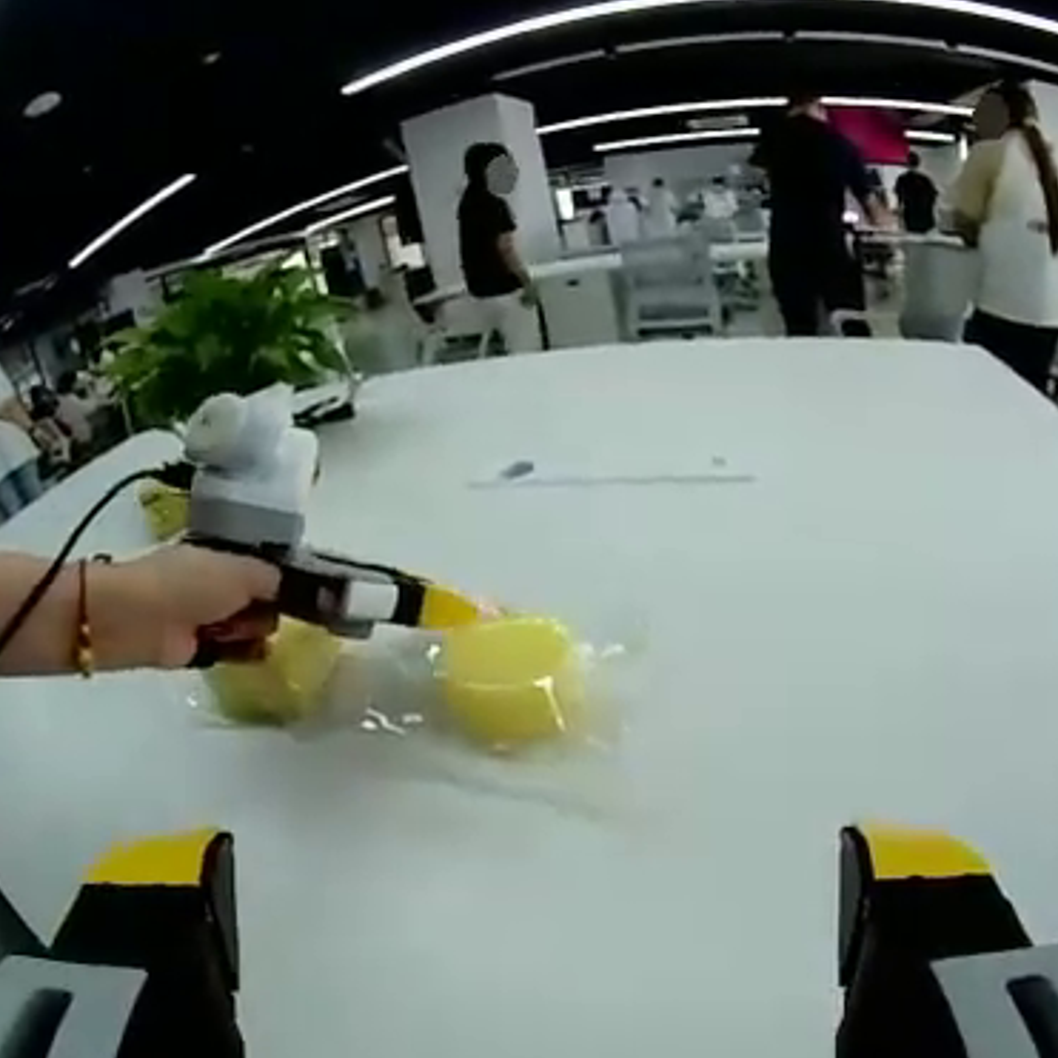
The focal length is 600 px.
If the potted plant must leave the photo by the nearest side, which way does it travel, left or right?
left

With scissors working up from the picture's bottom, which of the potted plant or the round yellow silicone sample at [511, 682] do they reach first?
the round yellow silicone sample

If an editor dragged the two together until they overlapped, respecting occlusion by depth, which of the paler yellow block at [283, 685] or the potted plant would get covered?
the potted plant

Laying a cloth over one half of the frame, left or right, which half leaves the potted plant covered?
left

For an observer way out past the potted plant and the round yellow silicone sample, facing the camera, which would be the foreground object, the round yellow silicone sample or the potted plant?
the potted plant

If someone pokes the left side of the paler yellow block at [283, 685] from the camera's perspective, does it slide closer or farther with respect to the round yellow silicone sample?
closer

